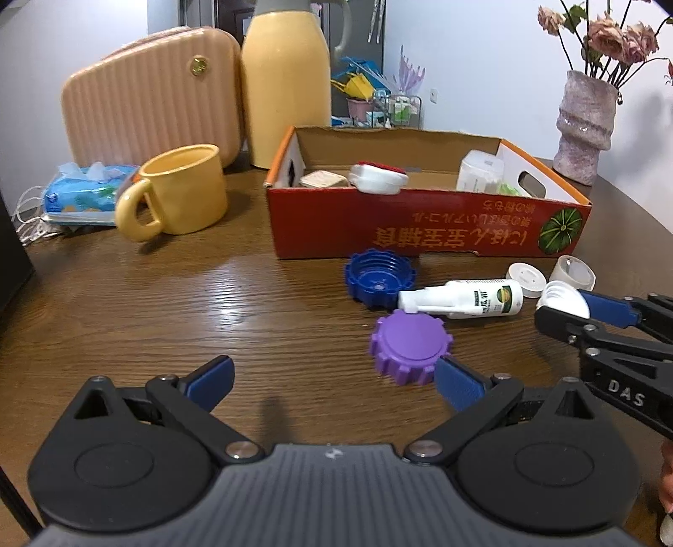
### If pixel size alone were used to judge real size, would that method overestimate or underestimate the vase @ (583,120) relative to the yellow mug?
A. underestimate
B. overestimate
A. underestimate

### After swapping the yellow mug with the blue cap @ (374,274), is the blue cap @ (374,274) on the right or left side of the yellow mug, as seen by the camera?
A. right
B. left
B. left

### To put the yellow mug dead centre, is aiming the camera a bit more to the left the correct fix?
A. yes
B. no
A. yes

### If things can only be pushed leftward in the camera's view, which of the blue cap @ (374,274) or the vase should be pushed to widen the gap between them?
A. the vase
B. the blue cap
B. the blue cap

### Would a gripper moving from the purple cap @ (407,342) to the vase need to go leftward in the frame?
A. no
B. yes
A. no

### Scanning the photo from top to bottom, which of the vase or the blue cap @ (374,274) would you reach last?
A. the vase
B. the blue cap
B. the blue cap

